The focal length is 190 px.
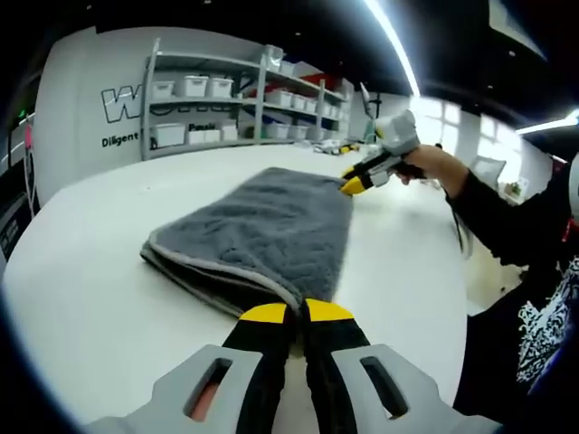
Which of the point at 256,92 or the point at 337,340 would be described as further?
the point at 256,92

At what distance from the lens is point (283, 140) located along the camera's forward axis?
9.638 feet

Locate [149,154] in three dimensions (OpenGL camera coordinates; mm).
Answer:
(-1512, 655, -1545)

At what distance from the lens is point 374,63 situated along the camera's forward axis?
299.5cm

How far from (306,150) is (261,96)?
163.6cm

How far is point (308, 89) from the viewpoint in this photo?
118.60 inches

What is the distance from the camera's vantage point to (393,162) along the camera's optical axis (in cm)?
30.3

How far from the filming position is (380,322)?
126 mm

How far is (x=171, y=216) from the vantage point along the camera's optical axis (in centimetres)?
25.8

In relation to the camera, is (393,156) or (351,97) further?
(351,97)

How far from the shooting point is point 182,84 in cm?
141.9

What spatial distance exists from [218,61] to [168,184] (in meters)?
2.191

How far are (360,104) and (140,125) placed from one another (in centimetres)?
527.2

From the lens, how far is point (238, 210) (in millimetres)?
247

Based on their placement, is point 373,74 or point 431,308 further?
point 373,74

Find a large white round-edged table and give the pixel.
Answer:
(100, 297)

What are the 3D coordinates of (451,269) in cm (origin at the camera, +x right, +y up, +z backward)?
(20.9, -7.1, -18.0)

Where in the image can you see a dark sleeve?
(507, 226)

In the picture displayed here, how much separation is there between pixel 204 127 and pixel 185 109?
0.410 meters
